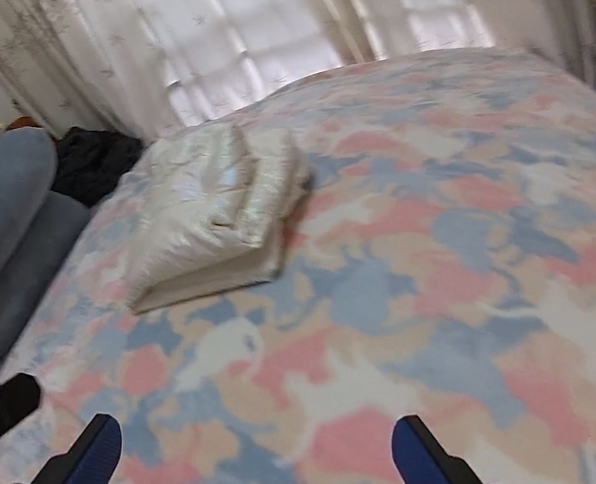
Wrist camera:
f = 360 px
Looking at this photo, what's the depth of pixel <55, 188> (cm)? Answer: 116.8
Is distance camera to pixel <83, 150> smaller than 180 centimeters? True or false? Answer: true
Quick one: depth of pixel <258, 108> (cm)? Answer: 121.5
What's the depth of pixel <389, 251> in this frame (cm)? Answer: 43.3
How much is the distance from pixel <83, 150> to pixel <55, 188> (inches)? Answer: 8.1
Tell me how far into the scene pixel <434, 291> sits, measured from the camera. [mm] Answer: 362
